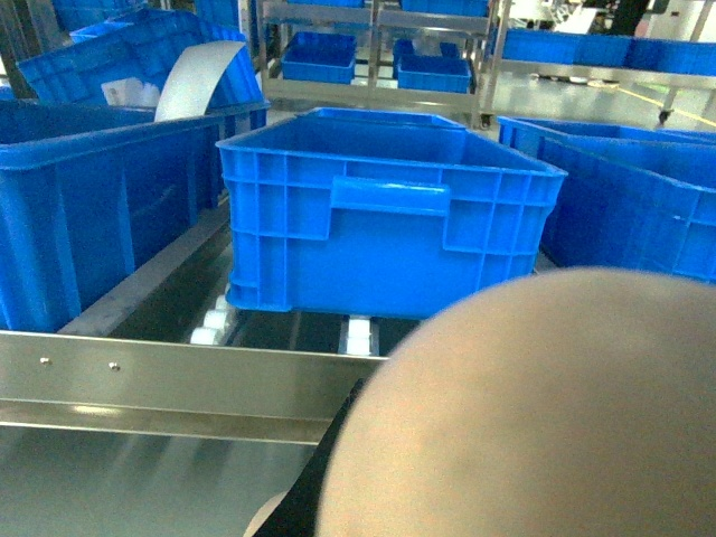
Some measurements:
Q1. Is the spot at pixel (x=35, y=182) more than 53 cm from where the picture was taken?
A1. Nope

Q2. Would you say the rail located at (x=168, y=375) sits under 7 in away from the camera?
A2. Nope

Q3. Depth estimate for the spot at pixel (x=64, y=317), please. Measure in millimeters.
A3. 386 mm

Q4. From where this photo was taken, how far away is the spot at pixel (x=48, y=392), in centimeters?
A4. 38.1 cm

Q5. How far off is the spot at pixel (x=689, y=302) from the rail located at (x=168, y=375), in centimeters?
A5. 38.0 cm

